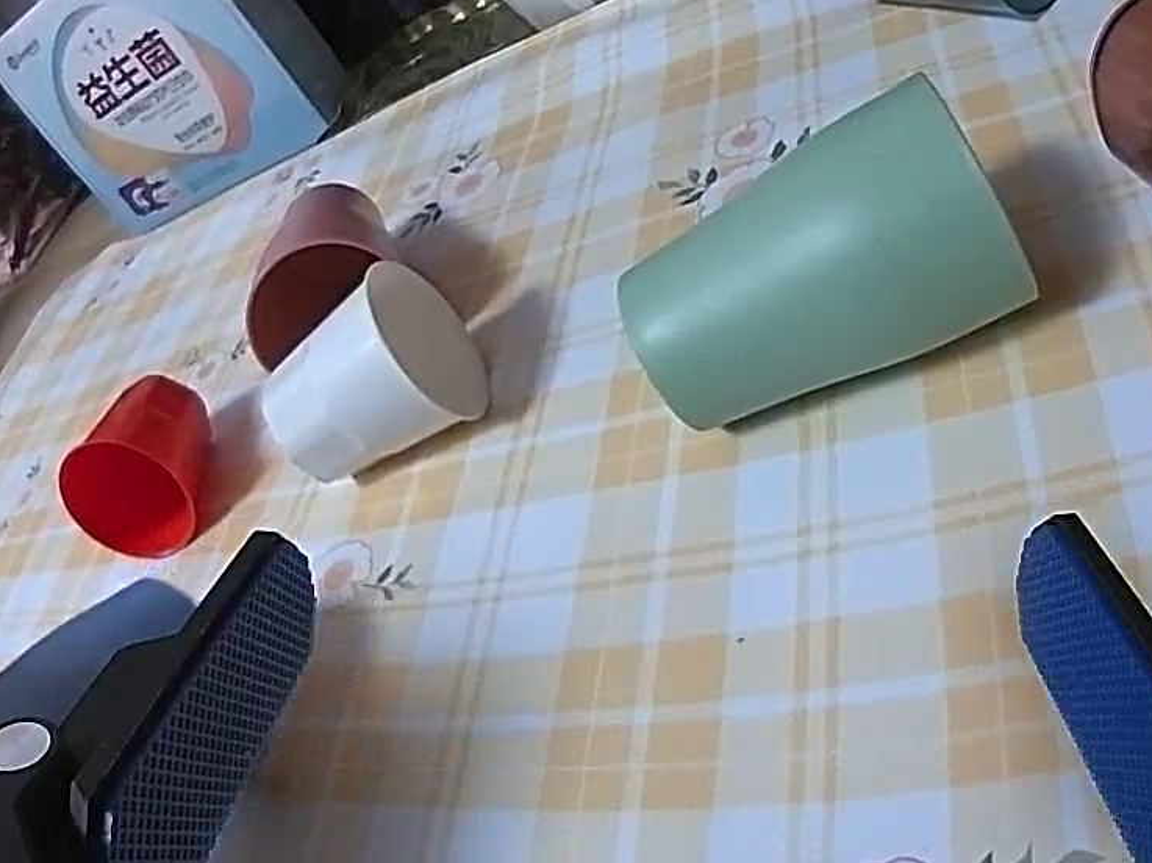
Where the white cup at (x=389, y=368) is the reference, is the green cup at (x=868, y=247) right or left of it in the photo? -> right
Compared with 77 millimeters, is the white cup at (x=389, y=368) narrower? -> yes
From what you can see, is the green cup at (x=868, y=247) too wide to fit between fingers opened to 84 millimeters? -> no
